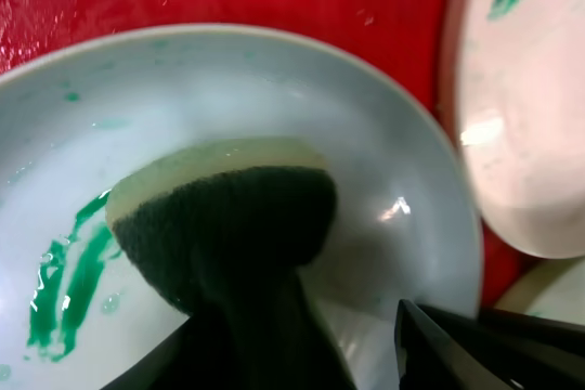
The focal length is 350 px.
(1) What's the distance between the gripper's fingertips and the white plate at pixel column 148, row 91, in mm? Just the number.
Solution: 72
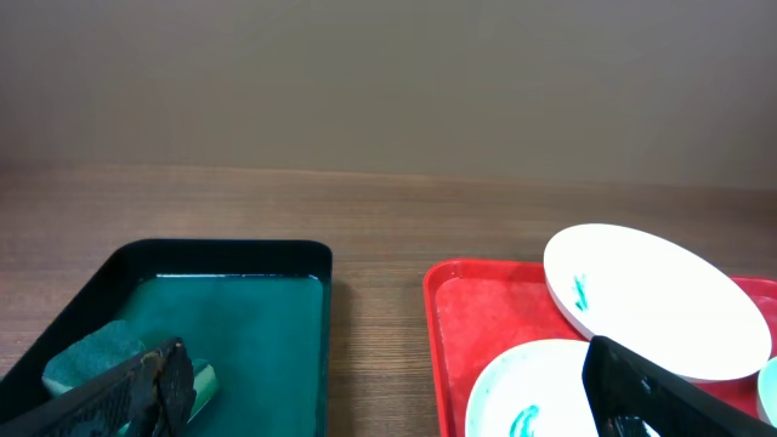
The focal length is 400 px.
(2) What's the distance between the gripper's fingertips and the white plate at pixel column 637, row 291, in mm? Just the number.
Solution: 389
